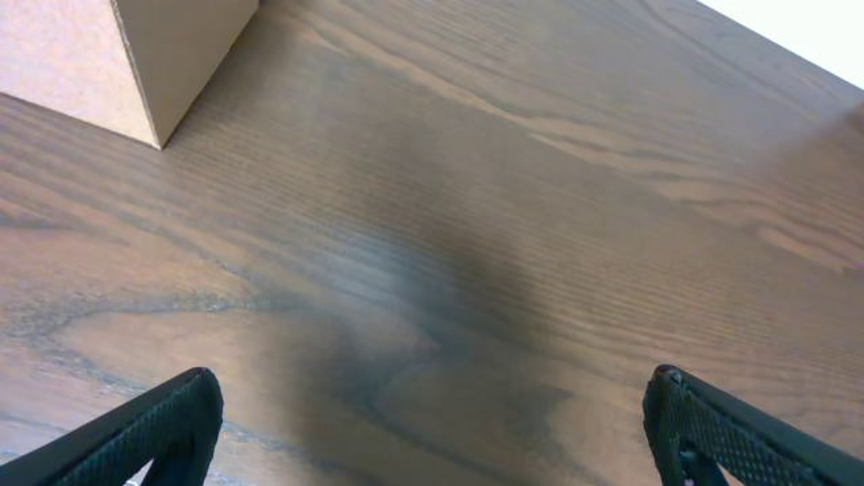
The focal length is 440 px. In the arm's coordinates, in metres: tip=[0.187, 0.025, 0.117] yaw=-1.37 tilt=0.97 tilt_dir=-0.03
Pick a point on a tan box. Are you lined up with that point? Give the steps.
Tan box: pixel (112, 61)
Going straight down, the gripper lands at: (338, 444)
Offset right in the image ≈ -0.121 m
Offset up in the image ≈ 0.140 m
Image right, in the arm's axes = (cos(yaw), sin(yaw)) = (cos(-1.37), sin(-1.37)) = (0.199, -0.980)
Image up, in the arm's axes = (-sin(yaw), cos(yaw)) = (0.980, 0.199)
Move = offset right × image right + offset up × image up = -0.121 × (0.199, -0.980) + 0.140 × (0.980, 0.199) = (0.113, 0.146) m
New position = tip + move = (0.187, 0.025) + (0.113, 0.146) = (0.300, 0.171) m
Distance to move = √(0.113² + 0.146²) = 0.185 m
Lined up (within 0.02 m)? 0.185 ≥ 0.02, so no
